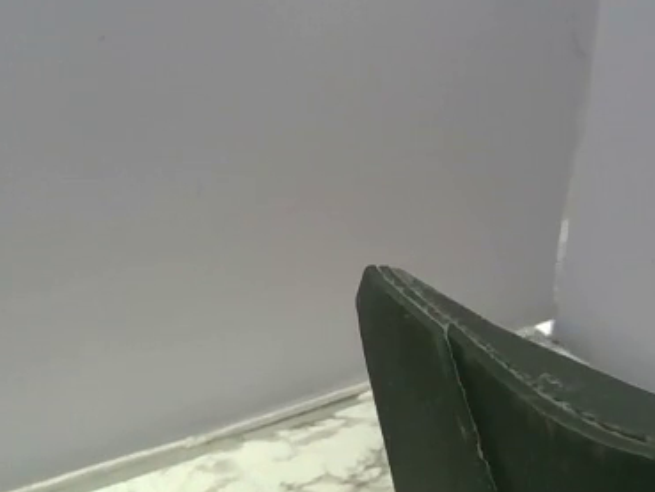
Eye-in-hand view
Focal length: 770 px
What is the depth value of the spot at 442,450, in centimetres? 11.5 cm
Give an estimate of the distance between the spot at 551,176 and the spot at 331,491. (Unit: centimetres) 50.8 cm
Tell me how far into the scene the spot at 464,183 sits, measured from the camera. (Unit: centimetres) 100.9 cm
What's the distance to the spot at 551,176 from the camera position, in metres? 1.085 m
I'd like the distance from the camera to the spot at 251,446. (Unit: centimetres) 92.5 cm
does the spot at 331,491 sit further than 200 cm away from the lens No
